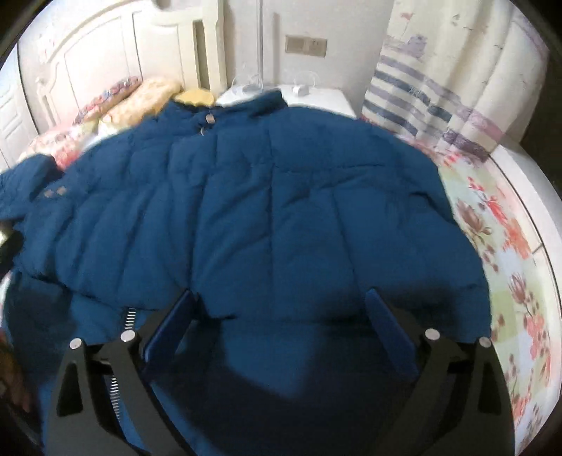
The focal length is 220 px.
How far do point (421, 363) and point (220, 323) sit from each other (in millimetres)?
105

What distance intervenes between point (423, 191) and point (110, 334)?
27.6cm

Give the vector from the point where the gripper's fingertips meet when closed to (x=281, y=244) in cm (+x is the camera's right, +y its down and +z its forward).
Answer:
(0.0, -2.8, 0.4)

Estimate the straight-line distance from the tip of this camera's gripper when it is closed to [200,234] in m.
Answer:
0.063

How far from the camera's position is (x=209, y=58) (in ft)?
2.253

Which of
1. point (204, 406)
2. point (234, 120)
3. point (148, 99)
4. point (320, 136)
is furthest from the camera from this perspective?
point (148, 99)

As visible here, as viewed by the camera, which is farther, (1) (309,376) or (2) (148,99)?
(2) (148,99)

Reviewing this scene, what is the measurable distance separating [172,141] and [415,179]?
264 mm

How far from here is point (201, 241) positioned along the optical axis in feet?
0.435

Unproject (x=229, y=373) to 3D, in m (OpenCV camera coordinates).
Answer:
(-0.027, 0.078, 0.097)

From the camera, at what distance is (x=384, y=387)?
0.087 m

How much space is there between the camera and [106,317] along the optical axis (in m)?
0.115

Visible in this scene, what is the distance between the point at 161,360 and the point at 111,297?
0.277ft

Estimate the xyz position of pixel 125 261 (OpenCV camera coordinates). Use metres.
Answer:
(-0.106, 0.022, 0.121)

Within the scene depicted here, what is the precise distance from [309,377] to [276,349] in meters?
0.025

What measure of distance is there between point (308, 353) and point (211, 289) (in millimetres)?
65

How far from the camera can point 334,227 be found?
0.471 ft

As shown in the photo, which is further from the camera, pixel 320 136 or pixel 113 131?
pixel 113 131

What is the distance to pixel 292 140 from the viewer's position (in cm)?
18.9

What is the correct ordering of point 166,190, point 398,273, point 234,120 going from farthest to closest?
1. point 234,120
2. point 166,190
3. point 398,273

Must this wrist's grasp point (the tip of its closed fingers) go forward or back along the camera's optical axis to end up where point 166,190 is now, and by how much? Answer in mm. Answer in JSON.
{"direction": "forward", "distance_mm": 27}

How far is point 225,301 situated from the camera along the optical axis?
4.52 inches

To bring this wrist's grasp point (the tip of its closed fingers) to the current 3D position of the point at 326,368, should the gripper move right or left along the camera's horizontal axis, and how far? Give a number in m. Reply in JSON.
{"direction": "right", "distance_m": 0.024}

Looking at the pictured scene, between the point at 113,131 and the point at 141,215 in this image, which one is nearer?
the point at 141,215

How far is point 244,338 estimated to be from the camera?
0.360ft

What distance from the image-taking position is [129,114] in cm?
57.1

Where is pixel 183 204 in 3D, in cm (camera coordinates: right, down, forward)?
(-7.1, -1.9, 14.6)
